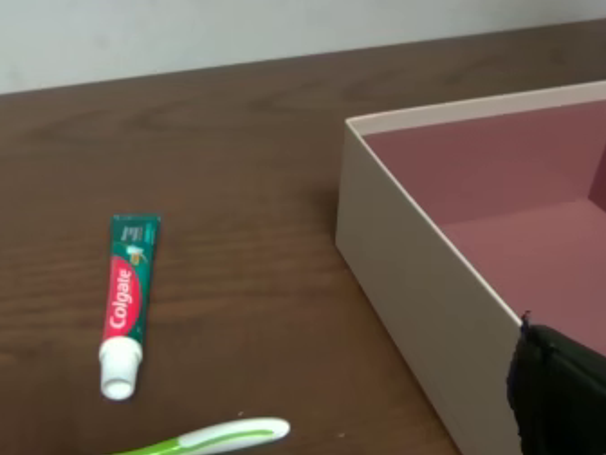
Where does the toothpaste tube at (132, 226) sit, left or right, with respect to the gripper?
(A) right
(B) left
(B)
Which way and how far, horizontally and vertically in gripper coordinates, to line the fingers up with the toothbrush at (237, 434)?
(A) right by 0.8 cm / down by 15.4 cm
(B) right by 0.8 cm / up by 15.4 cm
(A)
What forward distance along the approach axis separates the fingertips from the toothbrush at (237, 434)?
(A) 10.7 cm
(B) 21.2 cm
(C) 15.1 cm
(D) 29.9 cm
(A)
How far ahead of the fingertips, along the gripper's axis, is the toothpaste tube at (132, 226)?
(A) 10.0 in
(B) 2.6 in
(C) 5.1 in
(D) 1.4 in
(A)
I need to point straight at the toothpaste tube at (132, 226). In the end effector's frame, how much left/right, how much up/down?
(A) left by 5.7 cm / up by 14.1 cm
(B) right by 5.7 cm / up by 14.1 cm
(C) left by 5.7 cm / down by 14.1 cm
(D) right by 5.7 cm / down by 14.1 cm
(C)
